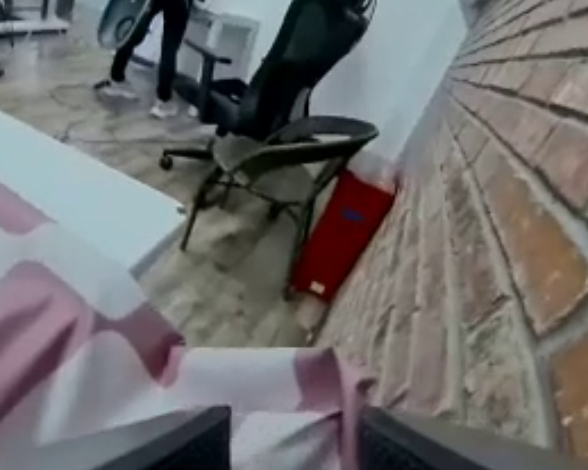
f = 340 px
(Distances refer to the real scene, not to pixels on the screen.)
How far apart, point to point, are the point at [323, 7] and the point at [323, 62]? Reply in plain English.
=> The actual distance between the point at [323, 7] and the point at [323, 62] is close to 26.8 cm.
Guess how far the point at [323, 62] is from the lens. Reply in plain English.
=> Relative to the camera, the point at [323, 62] sits at a depth of 138.3 cm.
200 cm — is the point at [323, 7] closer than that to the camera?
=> yes
